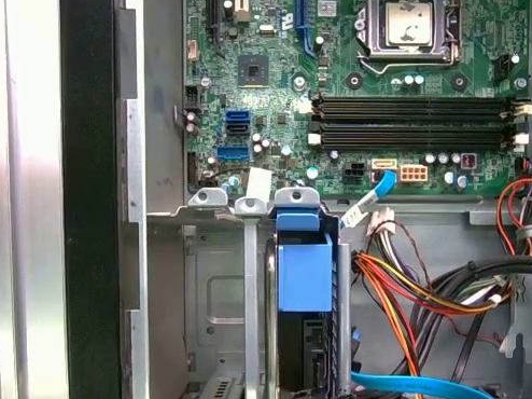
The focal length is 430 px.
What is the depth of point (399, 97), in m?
0.305
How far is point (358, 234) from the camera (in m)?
0.322
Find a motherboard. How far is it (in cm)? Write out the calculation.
Location: (329, 88)
Opposite edges: (184, 91), (528, 91)
Apparent span = 528 - 184 = 344 px
Real span ~ 25.0 cm
Depth = focal length * real span / apparent span = 430 * 25.0 / 344 = 31.2 cm
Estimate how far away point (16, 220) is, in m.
0.329
